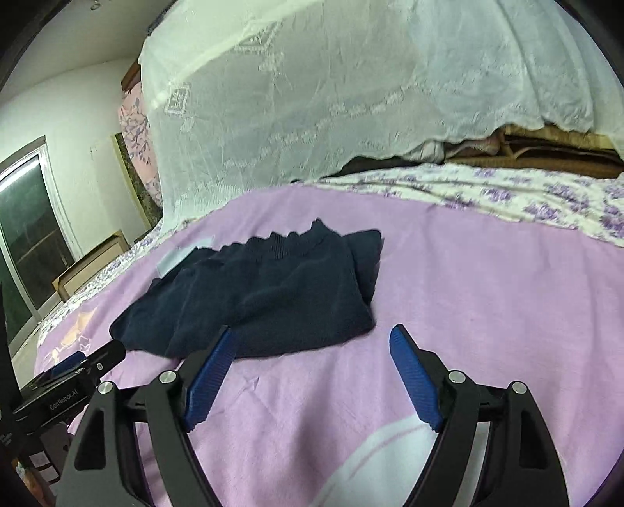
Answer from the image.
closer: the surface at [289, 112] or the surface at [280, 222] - The surface at [280, 222]
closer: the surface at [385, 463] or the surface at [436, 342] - The surface at [385, 463]
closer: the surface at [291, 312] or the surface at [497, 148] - The surface at [291, 312]
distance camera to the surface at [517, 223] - 23.3 cm
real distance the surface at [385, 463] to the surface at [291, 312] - 16.3 cm
